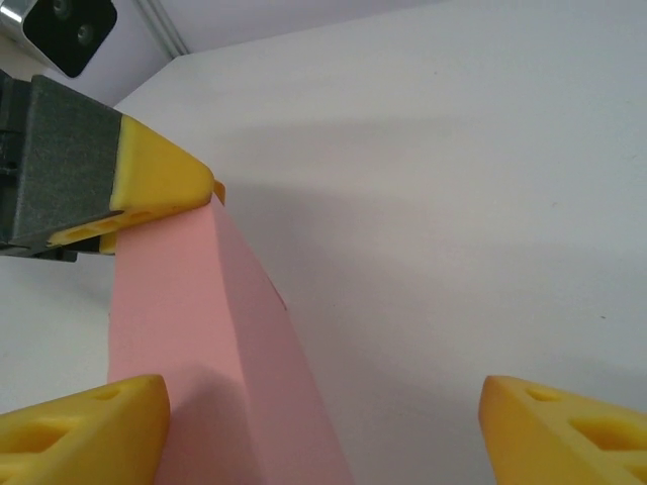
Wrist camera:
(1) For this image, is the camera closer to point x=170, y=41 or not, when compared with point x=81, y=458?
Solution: no
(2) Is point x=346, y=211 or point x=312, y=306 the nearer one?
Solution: point x=312, y=306
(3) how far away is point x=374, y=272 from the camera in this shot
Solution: 23.5cm
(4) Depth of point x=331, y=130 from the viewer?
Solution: 36.6cm
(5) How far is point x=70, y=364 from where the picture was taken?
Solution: 26.6cm
